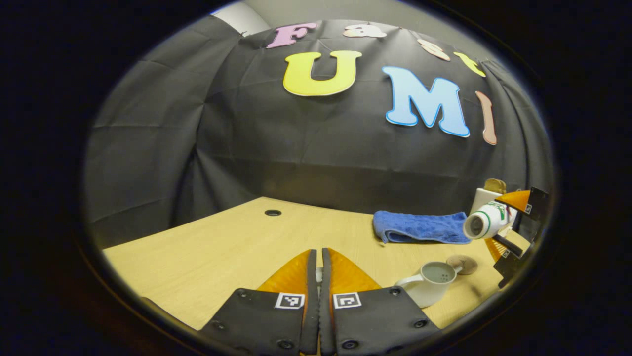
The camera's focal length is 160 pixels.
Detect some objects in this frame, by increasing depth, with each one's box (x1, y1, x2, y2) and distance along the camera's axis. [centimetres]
blue towel: [373, 211, 471, 244]; 36.4 cm
yellow letter U: [283, 50, 362, 96]; 54.9 cm

